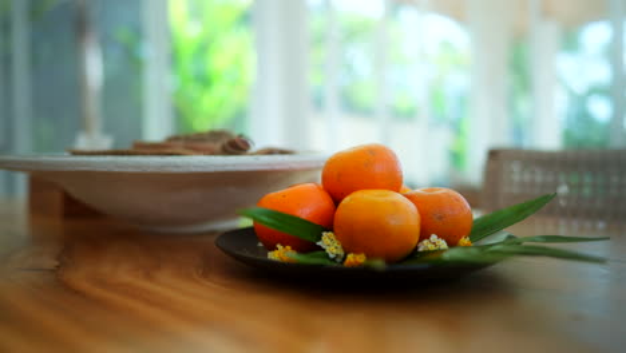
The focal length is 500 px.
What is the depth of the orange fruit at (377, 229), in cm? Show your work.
Endpoints: (333, 225), (420, 225)
Real size ≈ 7.4 cm
Apparent size = 420 − 333 = 87 px
Distance from the camera = focal length × real size / apparent size = 500 × 7.4 / 87 = 42.5 cm
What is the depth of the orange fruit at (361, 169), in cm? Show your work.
Endpoints: (321, 179), (401, 165)
Real size ≈ 8.5 cm
Apparent size = √((401 − 321)² + (179 − 165)²) = 81 px
Distance from the camera = focal length × real size / apparent size = 500 × 8.5 / 81 = 52.5 cm
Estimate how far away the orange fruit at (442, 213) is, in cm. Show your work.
Endpoints: (403, 193), (469, 233)
Real size ≈ 7.5 cm
Apparent size = √((469 − 403)² + (233 − 193)²) = 77 px
Distance from the camera = focal length × real size / apparent size = 500 × 7.5 / 77 = 48.7 cm
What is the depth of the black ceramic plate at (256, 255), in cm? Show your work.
Endpoints: (220, 234), (463, 273)
Real size ≈ 19.9 cm
Apparent size = √((463 − 220)² + (273 − 234)²) = 246 px
Distance from the camera = focal length × real size / apparent size = 500 × 19.9 / 246 = 40.4 cm
